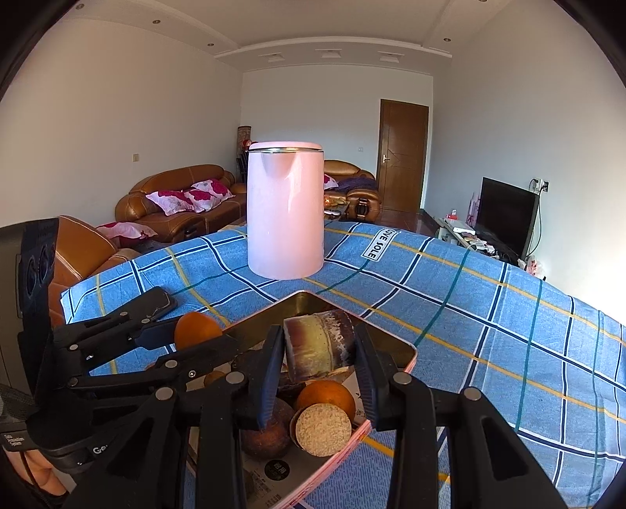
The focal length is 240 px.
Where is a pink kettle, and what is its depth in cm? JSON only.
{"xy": [285, 172], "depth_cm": 31.7}
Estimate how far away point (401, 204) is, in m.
4.17
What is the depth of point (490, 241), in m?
1.51
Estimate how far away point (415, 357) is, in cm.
18.3
